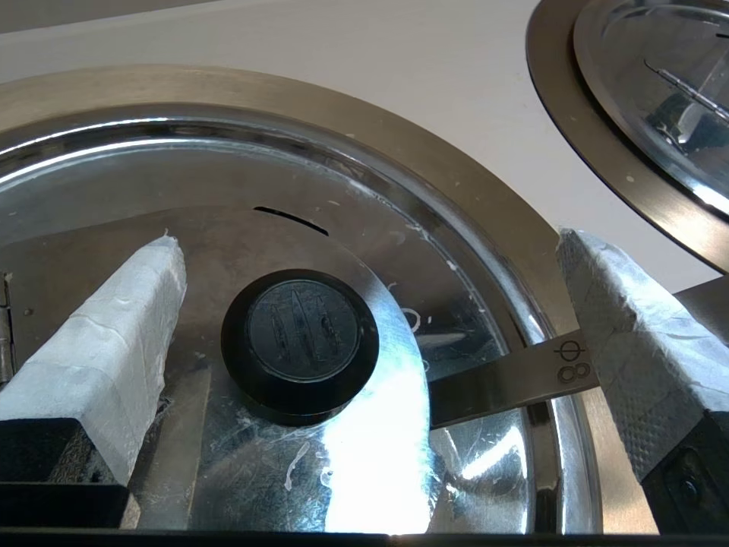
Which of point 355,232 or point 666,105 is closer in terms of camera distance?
point 355,232

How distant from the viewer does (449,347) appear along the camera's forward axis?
6.75 inches

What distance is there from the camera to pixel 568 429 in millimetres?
158

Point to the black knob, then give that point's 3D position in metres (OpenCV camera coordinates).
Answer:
(301, 339), at (-0.017, 0.018, 0.136)

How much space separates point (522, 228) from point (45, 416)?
0.579 feet

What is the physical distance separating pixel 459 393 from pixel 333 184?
9.7 cm

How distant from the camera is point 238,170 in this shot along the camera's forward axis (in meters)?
0.196

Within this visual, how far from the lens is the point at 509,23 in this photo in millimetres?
305

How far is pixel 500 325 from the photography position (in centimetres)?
17.7

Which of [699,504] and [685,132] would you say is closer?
[699,504]

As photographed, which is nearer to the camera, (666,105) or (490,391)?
(490,391)

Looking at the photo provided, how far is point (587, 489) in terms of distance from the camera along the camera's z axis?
150 mm

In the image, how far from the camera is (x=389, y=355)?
6.26 inches

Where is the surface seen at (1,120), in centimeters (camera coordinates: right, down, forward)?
(-13.9, -5.9, 17.9)

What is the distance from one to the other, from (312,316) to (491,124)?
163 millimetres

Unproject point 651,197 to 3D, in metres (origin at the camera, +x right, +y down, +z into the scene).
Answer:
(0.135, -0.036, 0.242)

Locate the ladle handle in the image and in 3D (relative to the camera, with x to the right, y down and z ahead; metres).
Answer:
(512, 379), at (0.042, 0.030, 0.143)

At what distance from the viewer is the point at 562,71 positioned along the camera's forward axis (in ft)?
0.940

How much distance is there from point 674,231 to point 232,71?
21.2 cm
